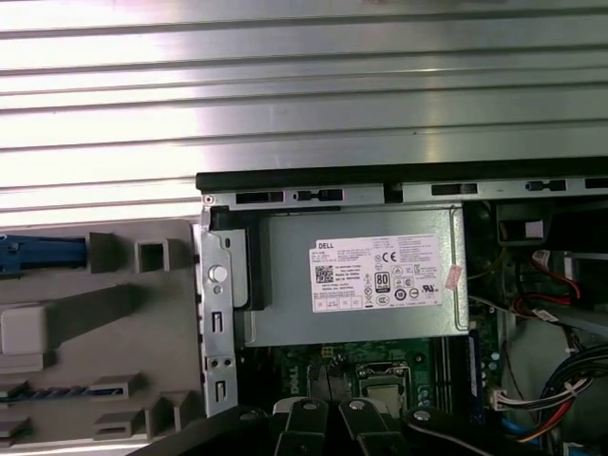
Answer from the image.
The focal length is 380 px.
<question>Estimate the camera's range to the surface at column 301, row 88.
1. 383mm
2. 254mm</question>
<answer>1</answer>
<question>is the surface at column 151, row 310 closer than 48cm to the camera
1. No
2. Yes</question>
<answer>2</answer>
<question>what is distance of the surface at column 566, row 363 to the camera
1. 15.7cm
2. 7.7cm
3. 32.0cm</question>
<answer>3</answer>
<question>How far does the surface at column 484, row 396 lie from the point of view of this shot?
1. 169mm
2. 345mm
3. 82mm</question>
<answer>2</answer>
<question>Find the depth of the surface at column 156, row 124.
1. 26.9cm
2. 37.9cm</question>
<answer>2</answer>
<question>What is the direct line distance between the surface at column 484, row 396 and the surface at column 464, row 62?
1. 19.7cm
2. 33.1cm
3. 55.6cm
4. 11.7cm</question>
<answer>2</answer>
